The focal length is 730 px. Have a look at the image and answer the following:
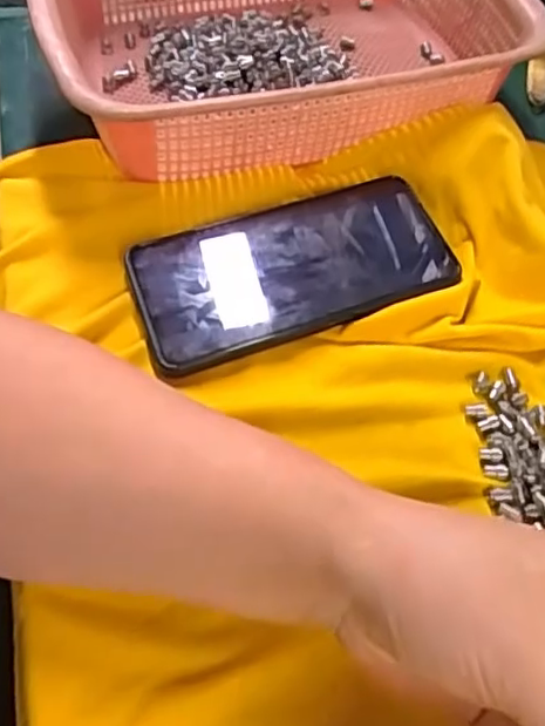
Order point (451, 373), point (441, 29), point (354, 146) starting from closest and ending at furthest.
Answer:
point (451, 373), point (354, 146), point (441, 29)

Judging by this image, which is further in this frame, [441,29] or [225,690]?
[441,29]

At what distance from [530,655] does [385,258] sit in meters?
0.21

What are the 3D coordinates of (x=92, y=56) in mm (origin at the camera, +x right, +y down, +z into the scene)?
(-122, -207, 471)

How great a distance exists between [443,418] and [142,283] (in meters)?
0.16

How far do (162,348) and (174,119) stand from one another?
4.55 inches

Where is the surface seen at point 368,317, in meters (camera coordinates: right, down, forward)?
(0.048, -0.024, 0.360)

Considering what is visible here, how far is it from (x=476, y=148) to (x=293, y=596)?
10.22 inches

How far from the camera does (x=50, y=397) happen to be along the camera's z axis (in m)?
0.26

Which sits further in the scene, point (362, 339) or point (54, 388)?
point (362, 339)

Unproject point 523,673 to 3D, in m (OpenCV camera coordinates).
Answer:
(0.067, 0.082, 0.204)

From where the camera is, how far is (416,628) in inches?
8.57

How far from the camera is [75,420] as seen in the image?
0.26 metres

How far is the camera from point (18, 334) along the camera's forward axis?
0.916ft

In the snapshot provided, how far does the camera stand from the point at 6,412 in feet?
0.84

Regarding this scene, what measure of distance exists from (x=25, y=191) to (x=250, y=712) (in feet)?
0.95

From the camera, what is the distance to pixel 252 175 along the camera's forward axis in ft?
1.34

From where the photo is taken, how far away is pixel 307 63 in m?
0.46

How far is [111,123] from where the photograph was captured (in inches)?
13.64

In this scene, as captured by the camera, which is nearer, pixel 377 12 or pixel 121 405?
pixel 121 405

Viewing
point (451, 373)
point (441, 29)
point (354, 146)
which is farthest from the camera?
point (441, 29)

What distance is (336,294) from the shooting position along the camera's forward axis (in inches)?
14.31

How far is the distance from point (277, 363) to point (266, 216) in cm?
8.5
